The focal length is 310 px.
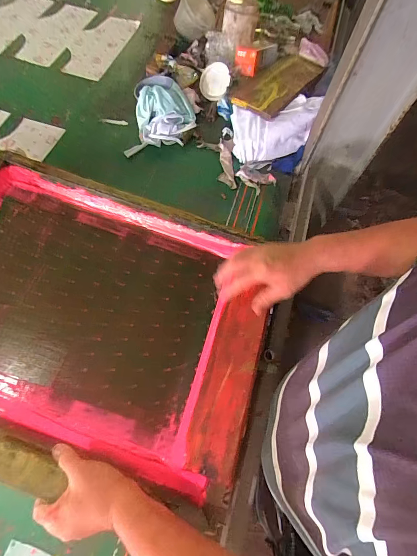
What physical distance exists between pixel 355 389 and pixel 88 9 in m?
1.408

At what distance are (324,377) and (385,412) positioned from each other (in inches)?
4.26

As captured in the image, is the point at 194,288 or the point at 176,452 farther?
the point at 194,288

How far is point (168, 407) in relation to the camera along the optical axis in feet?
1.795

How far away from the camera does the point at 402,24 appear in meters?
0.543

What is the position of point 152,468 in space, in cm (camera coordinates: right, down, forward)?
(-9.0, 30.8, 50.3)

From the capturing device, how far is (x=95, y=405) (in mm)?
535

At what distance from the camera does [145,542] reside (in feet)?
1.168

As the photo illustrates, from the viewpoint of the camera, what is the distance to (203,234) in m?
0.682

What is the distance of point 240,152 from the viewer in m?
0.797

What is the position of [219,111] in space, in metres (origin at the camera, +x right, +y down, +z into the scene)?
(0.033, -0.478, 0.887)

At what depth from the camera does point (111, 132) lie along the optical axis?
2.773ft

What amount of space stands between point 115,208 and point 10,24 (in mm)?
882

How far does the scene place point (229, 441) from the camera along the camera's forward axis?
1.541 ft

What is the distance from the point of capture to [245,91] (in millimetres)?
819

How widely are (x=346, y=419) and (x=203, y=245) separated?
46.4cm

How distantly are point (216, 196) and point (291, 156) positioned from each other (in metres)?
0.231

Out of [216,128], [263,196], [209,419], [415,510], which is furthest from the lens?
[216,128]

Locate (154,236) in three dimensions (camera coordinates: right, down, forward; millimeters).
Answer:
(-121, -93, 692)

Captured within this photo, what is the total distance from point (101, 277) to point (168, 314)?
0.512ft

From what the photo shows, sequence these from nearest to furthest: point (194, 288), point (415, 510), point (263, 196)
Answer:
point (415, 510) → point (194, 288) → point (263, 196)

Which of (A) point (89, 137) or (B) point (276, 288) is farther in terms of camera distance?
(A) point (89, 137)

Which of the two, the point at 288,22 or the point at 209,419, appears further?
the point at 288,22
